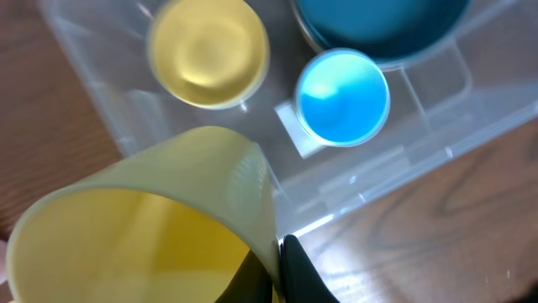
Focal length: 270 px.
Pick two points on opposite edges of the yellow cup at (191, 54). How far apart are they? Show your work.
Real span ≈ 12.3 cm
Opposite edges: (149, 54), (268, 54)
Span in the image = 268 − 149 = 119 px
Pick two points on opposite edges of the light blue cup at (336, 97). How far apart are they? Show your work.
Real span ≈ 7.7 cm
Opposite edges: (296, 97), (389, 97)
Span in the image = 389 − 296 = 93 px
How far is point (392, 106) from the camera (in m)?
0.35
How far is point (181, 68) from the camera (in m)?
0.32
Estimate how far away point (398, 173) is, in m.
0.36
